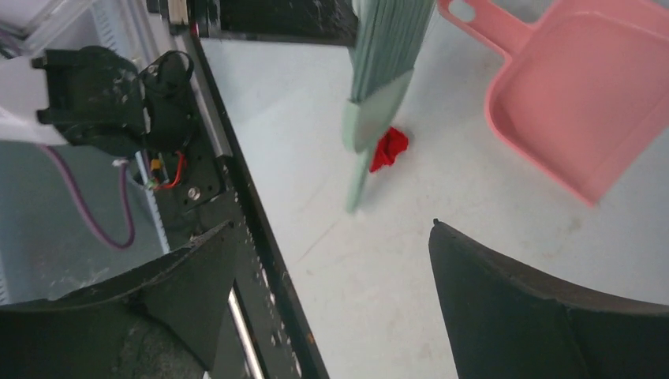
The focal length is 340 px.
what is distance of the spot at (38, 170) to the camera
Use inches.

20.7 inches.

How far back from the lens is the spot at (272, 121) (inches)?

15.1 inches.

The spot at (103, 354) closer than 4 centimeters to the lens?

Nope.

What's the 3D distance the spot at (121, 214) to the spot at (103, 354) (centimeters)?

46.8 centimeters.

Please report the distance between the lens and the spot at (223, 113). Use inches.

16.3 inches.

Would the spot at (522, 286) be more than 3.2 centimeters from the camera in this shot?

Yep.

